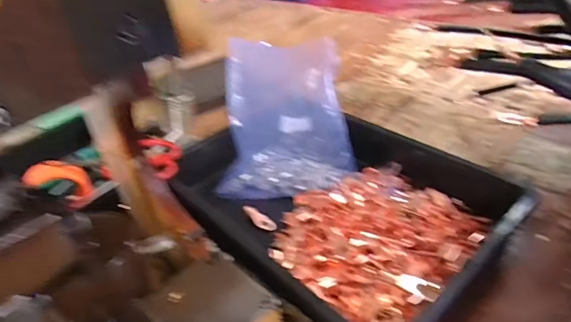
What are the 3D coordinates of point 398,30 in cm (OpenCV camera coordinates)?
(25.0, -28.9, 95.5)

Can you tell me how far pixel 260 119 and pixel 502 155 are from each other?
0.329 m

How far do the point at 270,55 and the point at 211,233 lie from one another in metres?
0.307

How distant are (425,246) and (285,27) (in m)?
0.820

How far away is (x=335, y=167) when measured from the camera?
54.8cm

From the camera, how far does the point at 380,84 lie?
791 mm

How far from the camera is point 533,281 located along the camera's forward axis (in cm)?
41.1

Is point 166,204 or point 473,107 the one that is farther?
point 473,107

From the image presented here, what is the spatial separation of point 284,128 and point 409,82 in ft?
1.020

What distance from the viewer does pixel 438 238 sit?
1.450 feet

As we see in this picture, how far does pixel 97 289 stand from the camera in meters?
0.363

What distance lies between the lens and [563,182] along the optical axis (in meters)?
0.515

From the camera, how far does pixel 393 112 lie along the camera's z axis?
0.698 meters

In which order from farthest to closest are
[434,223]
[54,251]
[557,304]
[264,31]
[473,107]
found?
1. [264,31]
2. [473,107]
3. [434,223]
4. [557,304]
5. [54,251]

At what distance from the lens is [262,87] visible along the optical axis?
640mm

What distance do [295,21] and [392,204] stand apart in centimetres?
78.5

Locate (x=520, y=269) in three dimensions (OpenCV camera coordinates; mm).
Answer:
(230, 106, 422)

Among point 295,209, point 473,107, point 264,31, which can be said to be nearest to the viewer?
point 295,209

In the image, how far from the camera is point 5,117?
167mm

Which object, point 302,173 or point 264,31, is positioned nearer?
point 302,173

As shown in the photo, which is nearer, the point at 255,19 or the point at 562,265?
the point at 562,265

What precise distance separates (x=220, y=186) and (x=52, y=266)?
1.251 ft

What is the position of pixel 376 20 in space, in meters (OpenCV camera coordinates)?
(0.219, -0.336, 1.032)
